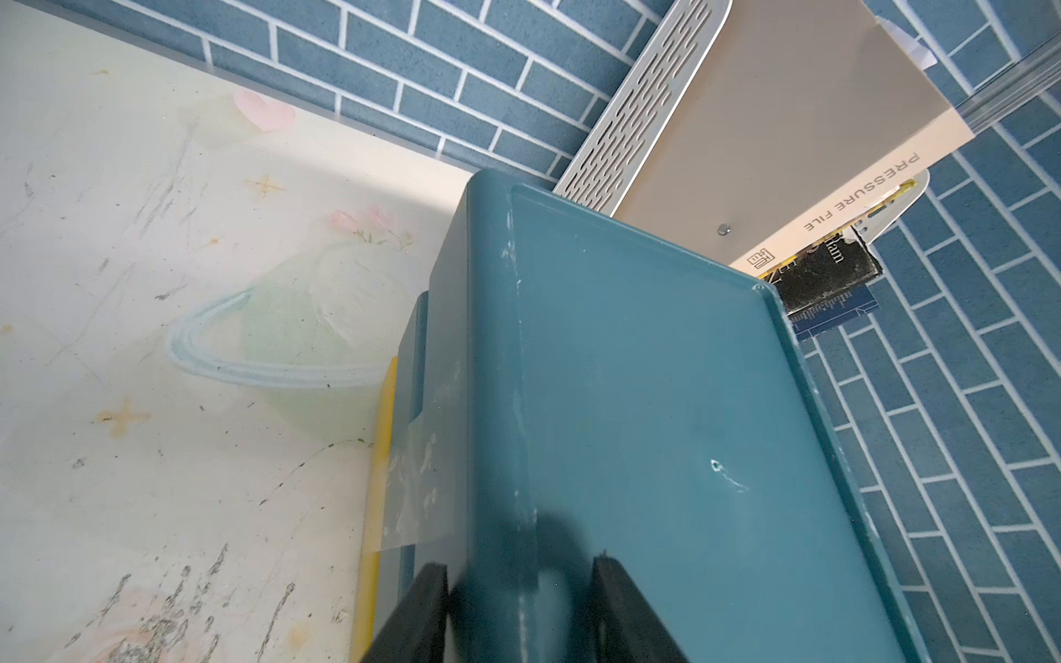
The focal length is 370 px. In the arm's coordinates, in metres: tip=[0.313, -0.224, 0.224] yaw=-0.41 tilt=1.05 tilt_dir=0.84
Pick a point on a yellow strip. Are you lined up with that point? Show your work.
Yellow strip: at (359, 609)
Spot straight below the gripper: (519, 563)
Gap right in the image ≈ -0.006 m
Gap up in the image ≈ -0.021 m
Image right, in the arm's axes = (cos(yaw), sin(yaw)) = (cos(-0.41), sin(-0.41)) = (0.917, -0.399)
Image up, in the arm's axes = (-sin(yaw), cos(yaw)) = (0.399, 0.917)
Move = gap right × image right + gap up × image up = -0.006 × (0.917, -0.399) + (-0.021) × (0.399, 0.917) = (-0.014, -0.017) m
Target = tip + move = (0.313, -0.224) + (-0.014, -0.017) = (0.299, -0.241) m
Length of the move = √((-0.014)² + (-0.017)²) = 0.022 m
Lined up (within 0.02 m)? 0.022 ≥ 0.02, so no
